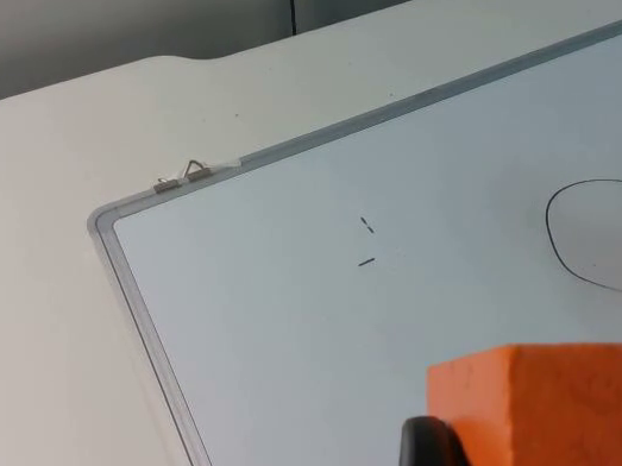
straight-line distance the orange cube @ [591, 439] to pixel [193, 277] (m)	0.443
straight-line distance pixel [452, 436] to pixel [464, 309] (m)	0.383
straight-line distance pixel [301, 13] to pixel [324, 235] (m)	0.337
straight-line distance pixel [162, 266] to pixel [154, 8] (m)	0.306
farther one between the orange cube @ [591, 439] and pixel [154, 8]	pixel [154, 8]
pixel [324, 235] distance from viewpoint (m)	0.534
